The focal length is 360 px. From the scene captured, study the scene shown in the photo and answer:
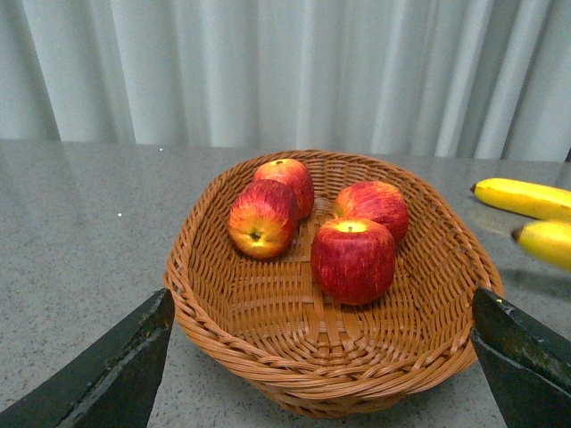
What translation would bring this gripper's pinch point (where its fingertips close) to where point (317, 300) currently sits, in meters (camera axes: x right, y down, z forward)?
(0.018, 0.046, 0.198)

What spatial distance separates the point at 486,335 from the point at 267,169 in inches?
12.22

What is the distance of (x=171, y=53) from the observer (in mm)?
628

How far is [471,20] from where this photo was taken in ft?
1.80

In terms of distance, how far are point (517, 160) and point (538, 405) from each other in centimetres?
73.2

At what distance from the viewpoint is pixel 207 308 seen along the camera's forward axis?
0.787 ft

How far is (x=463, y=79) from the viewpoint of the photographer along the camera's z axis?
0.59 meters

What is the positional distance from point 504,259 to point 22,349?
1.474ft

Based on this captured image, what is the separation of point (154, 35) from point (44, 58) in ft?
0.66

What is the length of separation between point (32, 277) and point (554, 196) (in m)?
0.59

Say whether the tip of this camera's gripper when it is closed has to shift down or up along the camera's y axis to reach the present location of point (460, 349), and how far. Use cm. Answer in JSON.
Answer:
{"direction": "down", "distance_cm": 4.9}

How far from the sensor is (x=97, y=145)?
67.2 centimetres

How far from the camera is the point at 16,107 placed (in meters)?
0.67

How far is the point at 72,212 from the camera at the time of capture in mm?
447

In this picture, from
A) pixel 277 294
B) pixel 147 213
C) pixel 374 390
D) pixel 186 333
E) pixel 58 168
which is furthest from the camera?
pixel 58 168

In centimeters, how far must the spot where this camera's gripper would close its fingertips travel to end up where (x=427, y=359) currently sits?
11.6

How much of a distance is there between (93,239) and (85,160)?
0.27 meters

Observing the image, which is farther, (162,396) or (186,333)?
(162,396)

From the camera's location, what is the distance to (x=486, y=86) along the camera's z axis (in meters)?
0.61

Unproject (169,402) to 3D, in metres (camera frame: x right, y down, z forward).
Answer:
(-0.076, 0.119, 0.230)

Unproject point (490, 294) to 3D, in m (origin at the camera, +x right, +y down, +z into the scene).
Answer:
(0.053, 0.020, 0.092)

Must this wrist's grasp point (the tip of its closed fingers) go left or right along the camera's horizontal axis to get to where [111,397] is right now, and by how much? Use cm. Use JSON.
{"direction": "left", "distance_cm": 4.3}

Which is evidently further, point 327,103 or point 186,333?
point 327,103

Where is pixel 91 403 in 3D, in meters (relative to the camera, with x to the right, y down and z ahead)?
(-0.035, 0.033, 0.063)

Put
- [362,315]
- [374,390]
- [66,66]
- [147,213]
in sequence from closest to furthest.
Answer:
1. [374,390]
2. [362,315]
3. [147,213]
4. [66,66]

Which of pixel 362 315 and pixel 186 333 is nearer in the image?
pixel 186 333

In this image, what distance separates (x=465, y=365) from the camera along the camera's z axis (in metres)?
0.18
